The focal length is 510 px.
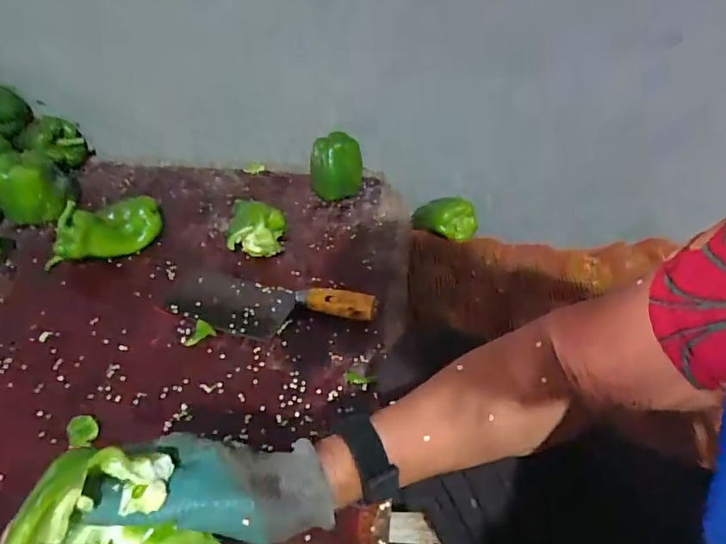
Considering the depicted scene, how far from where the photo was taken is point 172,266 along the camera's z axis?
686 millimetres

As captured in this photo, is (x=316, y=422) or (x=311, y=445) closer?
(x=311, y=445)

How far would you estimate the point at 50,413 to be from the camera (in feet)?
1.712

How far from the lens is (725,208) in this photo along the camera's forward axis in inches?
29.35

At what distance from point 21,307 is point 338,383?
394mm

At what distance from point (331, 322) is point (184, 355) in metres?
0.165

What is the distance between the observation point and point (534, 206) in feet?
2.308

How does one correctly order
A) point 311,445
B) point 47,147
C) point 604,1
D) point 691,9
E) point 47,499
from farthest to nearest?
point 47,147 → point 691,9 → point 604,1 → point 311,445 → point 47,499

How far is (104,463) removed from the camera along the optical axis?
25.3 cm

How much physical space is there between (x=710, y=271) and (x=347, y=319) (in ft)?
1.305

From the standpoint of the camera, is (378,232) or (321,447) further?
(378,232)

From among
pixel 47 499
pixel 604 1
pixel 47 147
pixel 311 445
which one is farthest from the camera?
pixel 47 147

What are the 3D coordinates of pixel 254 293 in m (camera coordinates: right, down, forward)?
(-0.132, 0.026, 0.631)

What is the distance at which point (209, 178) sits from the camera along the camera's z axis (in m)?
0.808

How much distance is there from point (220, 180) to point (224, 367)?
36.5 centimetres

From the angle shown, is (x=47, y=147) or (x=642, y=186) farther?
(x=47, y=147)

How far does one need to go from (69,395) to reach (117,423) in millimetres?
66

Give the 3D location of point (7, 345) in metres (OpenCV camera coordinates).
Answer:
(-0.391, 0.081, 0.586)

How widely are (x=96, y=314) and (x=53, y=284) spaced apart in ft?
0.284

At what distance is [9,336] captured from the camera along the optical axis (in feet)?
1.953

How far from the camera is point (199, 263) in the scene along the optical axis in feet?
2.224

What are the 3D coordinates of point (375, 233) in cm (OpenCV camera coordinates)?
(1.8, -5.6, 74.1)

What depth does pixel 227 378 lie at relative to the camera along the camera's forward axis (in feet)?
1.798
